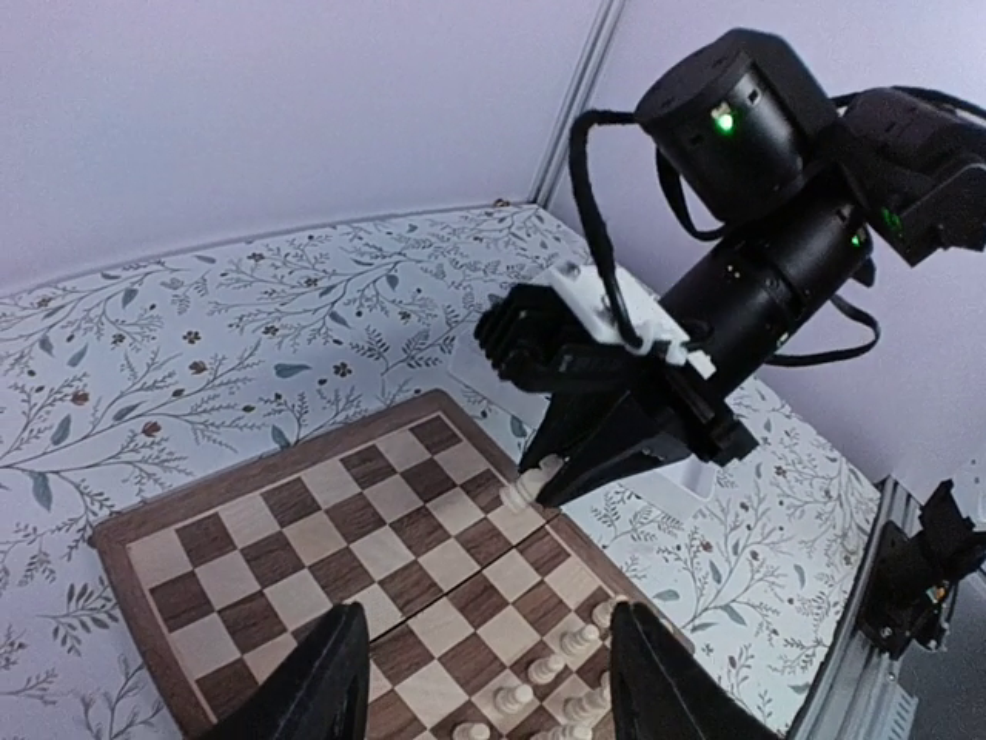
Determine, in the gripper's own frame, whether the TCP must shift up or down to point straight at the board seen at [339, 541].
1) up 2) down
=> 2
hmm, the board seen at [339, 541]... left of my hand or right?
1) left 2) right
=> 1
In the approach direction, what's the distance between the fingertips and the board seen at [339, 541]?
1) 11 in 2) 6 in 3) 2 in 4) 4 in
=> 2
